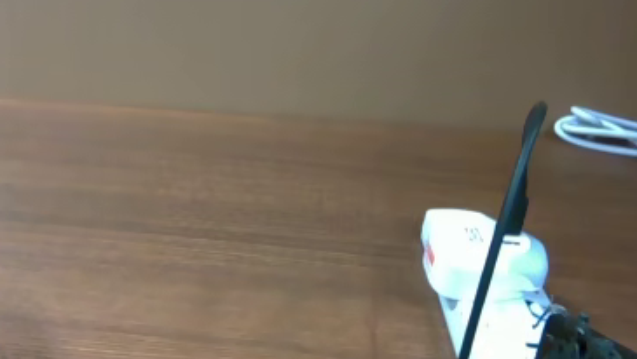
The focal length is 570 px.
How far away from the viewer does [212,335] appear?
0.345 metres

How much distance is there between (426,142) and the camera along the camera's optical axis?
615 mm

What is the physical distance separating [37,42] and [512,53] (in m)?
0.513

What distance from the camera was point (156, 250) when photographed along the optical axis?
40.7 cm

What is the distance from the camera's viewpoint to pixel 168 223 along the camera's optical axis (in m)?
0.437

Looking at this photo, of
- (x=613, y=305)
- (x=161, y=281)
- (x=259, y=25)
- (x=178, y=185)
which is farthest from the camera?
(x=259, y=25)

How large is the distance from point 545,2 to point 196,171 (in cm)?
39.4

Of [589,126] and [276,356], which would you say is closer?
[276,356]

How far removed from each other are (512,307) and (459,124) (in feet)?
1.099

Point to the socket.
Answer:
(479,277)

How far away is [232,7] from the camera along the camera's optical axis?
0.574m

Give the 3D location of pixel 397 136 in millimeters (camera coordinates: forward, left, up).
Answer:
(617, -83, 47)

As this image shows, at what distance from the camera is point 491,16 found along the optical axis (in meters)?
0.595

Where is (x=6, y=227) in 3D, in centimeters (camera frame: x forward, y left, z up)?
(40.9, 23.5, -3.7)

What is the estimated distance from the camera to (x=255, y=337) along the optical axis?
0.348 metres

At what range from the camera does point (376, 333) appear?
363mm

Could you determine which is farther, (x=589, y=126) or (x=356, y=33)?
(x=589, y=126)

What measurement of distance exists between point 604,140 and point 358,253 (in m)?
0.374
